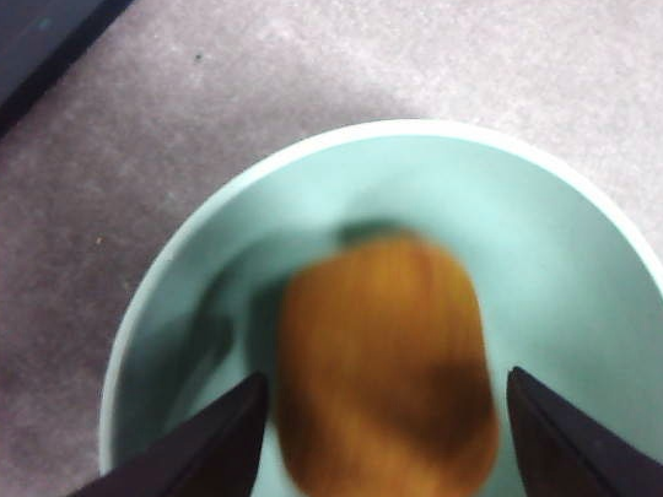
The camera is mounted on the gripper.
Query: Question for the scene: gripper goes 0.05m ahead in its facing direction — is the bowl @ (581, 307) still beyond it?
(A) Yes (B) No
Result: B
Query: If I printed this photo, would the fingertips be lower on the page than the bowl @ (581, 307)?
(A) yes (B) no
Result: A
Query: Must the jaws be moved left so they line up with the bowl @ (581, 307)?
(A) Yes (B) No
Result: B
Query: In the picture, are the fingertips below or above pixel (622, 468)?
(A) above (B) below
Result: A
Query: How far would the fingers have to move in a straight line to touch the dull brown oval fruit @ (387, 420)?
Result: 0.9cm
